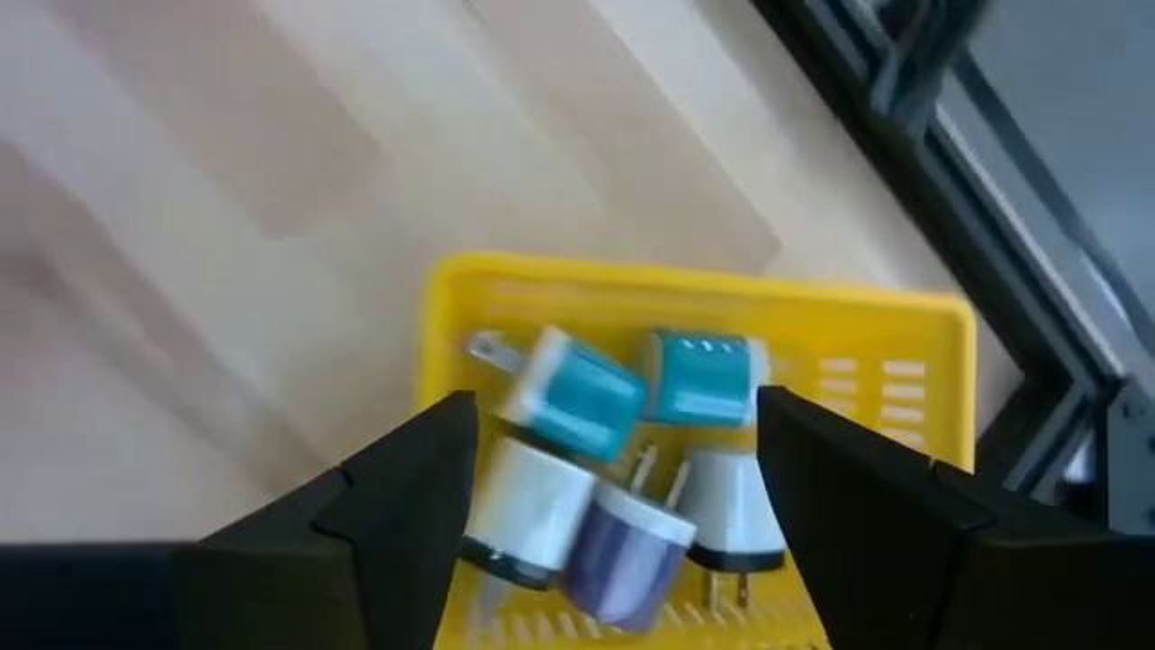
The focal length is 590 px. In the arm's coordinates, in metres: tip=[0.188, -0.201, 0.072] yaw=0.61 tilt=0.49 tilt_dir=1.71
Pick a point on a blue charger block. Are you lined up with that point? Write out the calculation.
Blue charger block: pixel (574, 398)
Spot straight below the gripper: (572, 403)
Error right in the image ~ 0.001 m
Error up in the image ~ 0.001 m
Image right, in the arm's axes = (cos(yaw), sin(yaw)) = (cos(0.61), sin(0.61)) = (0.820, 0.573)
Image up, in the arm's axes = (-sin(yaw), cos(yaw)) = (-0.573, 0.820)
Move = error right * image right + error up * image up = 0.001 * (0.820, 0.573) + 0.001 * (-0.573, 0.820) = (0.000, 0.001) m
New position = tip + move = (0.188, -0.201) + (0.000, 0.001) = (0.188, -0.200) m
Distance to move = sqrt(0.000**2 + 0.001**2) = 0.001 m
Lined up (within 0.02 m)? 0.001 < 0.02, so yes
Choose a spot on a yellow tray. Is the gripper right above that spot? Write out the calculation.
Yellow tray: pixel (872, 345)
Spot straight below the gripper: (572, 403)
Error right in the image ~ 0.105 m
Error up in the image ~ 0.016 m
Image right, in the arm's axes = (cos(yaw), sin(yaw)) = (cos(0.61), sin(0.61)) = (0.820, 0.573)
Image up, in the arm's axes = (-sin(yaw), cos(yaw)) = (-0.573, 0.820)
Move = error right * image right + error up * image up = 0.105 * (0.820, 0.573) + 0.016 * (-0.573, 0.820) = (0.077, 0.073) m
New position = tip + move = (0.188, -0.201) + (0.077, 0.073) = (0.265, -0.128) m
Distance to move = sqrt(0.077**2 + 0.073**2) = 0.106 m
Lined up (within 0.02 m)? 0.106 >= 0.02, so no
